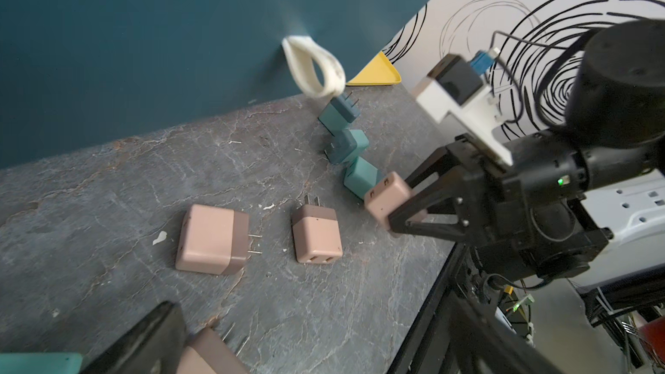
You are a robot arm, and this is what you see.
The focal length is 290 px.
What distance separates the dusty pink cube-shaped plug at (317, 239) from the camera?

Approx. 260 millimetres.

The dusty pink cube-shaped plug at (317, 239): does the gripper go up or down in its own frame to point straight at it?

It's down.

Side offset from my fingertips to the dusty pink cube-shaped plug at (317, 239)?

1 millimetre right.

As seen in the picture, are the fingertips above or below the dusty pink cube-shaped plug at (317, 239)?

The fingertips appear below the dusty pink cube-shaped plug at (317, 239) in the picture.

